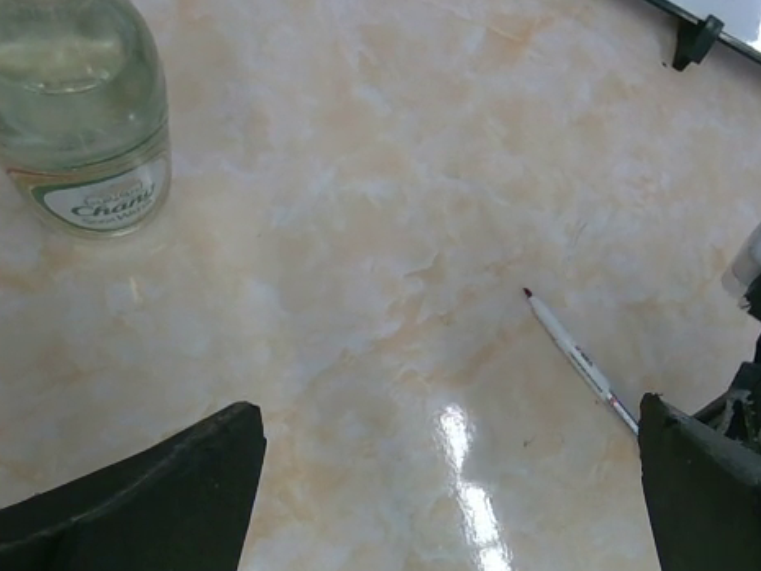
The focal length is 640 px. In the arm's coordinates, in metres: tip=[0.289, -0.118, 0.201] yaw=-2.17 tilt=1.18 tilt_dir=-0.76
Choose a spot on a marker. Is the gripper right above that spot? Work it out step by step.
Marker: at (581, 362)
Where the gripper would land: (316, 470)
Error right in the picture ≈ 0.155 m
Error up in the picture ≈ 0.069 m
Picture right, in the arm's axes = (cos(yaw), sin(yaw)) = (cos(-2.17), sin(-2.17)) = (-0.564, -0.826)
Picture up, in the arm's axes = (-sin(yaw), cos(yaw)) = (0.826, -0.564)
Move = error right × picture right + error up × picture up = 0.155 × (-0.564, -0.826) + 0.069 × (0.826, -0.564) = (-0.030, -0.167) m
Goal = tip + move = (0.289, -0.118) + (-0.030, -0.167) = (0.259, -0.285) m
Length of the move = √((-0.030)² + (-0.167)²) = 0.170 m
Lined up (within 0.02 m)? 0.170 ≥ 0.02, so no
